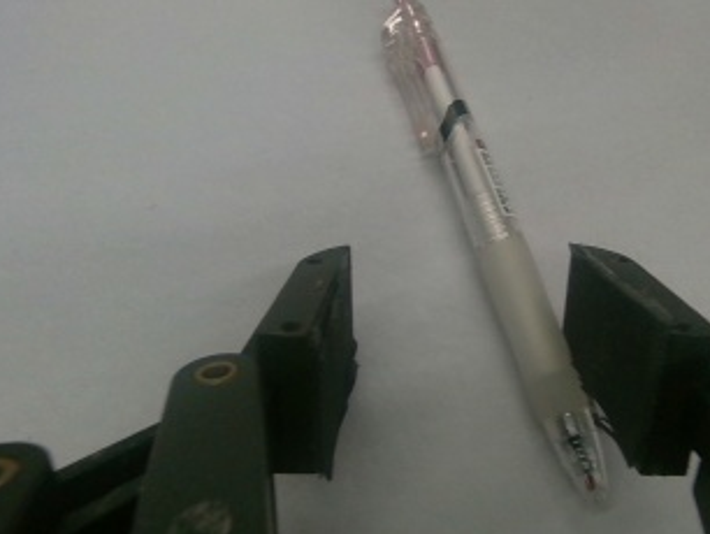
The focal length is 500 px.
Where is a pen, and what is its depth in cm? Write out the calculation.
Position in the image: (490, 228)
Opposite edges: (476, 259), (523, 239)
Size in the image = sqrt((523 - 476)^2 + (259 - 239)^2) = 51 px
Physical size: about 1.1 cm
Distance = focal length * physical size / size in the image = 500 * 1.1 / 51 = 10.8 cm
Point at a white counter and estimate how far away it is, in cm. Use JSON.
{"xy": [91, 140], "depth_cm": 13.4}
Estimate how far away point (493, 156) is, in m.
0.135
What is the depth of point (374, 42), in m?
0.155
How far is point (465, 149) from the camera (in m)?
0.122
